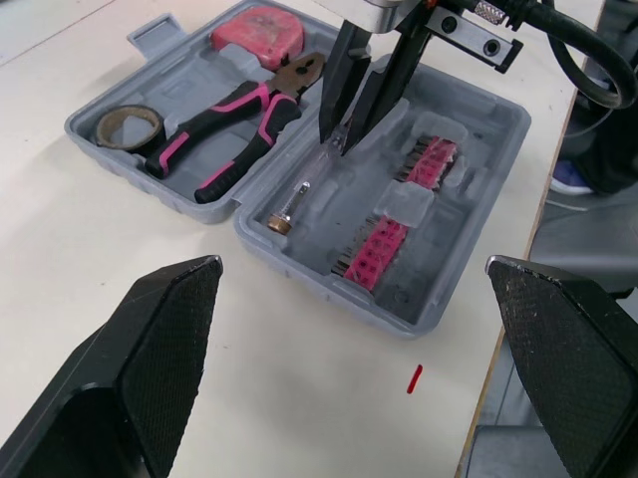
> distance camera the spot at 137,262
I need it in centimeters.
The spot at 137,262 sits about 21.2 centimeters away.
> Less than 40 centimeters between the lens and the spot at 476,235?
yes
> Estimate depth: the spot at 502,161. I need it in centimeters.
Somewhere near 25.7 centimeters.
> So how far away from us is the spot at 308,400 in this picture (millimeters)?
Maybe 186 millimeters.
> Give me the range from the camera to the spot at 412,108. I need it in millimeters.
The depth is 281 millimeters.
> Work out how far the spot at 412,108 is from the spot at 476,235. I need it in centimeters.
Best guess: 11.1 centimeters.
